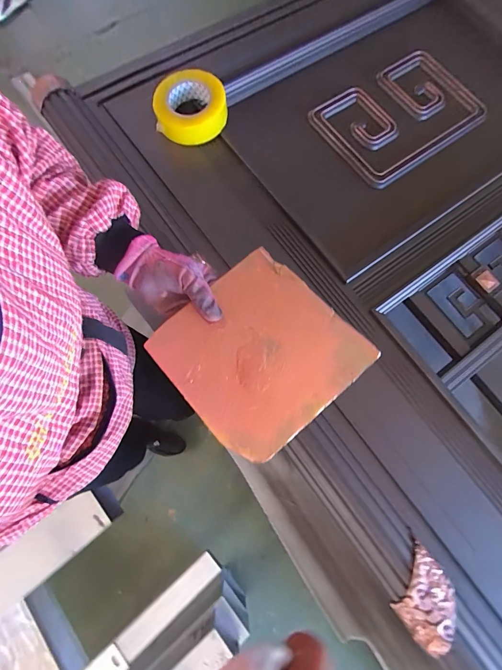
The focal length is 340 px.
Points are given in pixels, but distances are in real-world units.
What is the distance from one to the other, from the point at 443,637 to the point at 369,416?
0.277 meters

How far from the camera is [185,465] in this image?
1.205m

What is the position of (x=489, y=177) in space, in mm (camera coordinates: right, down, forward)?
(472, -312, 678)

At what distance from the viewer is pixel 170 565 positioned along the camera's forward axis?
1103 millimetres

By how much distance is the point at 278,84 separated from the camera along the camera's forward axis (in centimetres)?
73.1

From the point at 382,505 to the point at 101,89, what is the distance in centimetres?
85.8

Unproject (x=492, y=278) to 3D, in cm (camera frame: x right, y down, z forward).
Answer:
(44.2, -10.3, 62.7)

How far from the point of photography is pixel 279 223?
0.594 m

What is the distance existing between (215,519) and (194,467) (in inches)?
7.21

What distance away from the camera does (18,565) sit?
0.741 metres

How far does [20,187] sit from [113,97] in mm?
514

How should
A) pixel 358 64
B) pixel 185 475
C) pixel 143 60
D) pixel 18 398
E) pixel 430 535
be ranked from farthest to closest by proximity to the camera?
pixel 185 475
pixel 358 64
pixel 143 60
pixel 430 535
pixel 18 398

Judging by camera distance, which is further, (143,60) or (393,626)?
(143,60)

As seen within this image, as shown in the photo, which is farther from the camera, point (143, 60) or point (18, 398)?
point (143, 60)

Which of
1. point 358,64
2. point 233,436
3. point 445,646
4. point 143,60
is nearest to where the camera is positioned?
point 233,436

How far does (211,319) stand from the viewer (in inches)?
14.15

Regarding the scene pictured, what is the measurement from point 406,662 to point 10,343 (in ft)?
2.381

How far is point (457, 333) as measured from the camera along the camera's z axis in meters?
0.611

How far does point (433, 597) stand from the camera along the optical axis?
437 mm

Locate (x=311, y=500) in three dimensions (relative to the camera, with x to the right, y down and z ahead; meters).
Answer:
(0.110, 0.304, 0.629)

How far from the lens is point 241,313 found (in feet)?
1.212

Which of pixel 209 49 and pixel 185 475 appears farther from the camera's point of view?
pixel 185 475

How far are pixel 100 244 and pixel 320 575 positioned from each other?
62.4 cm
